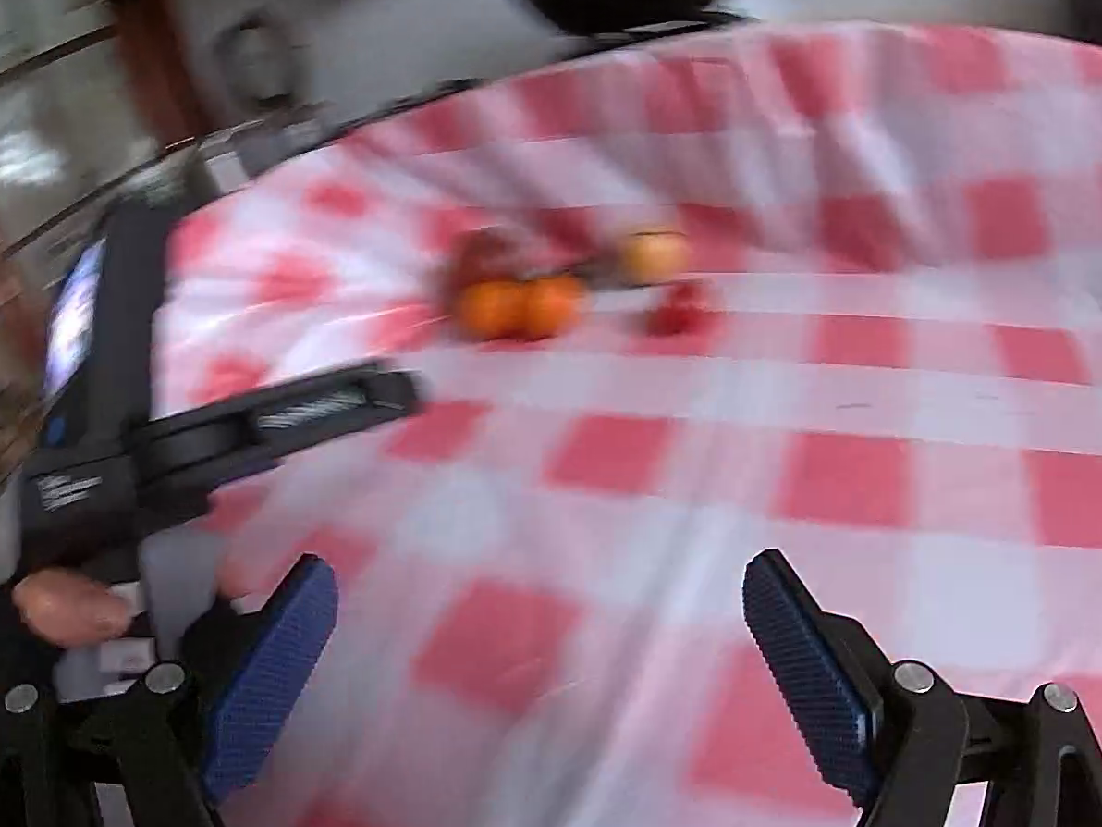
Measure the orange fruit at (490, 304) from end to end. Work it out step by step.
Physical span ~ 4.3 cm
Opposite edges: (490, 280), (490, 339)
Span in the image = 339 - 280 = 59 px
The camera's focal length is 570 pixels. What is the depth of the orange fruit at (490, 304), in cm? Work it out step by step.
Depth = focal length * physical span / span in the image = 570 * 4.3 / 59 = 41.5 cm
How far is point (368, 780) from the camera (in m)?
0.163
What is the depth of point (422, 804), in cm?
15.2
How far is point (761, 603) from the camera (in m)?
0.103
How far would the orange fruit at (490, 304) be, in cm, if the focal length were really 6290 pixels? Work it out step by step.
Depth = focal length * physical span / span in the image = 6290 * 4.3 / 59 = 458.4 cm
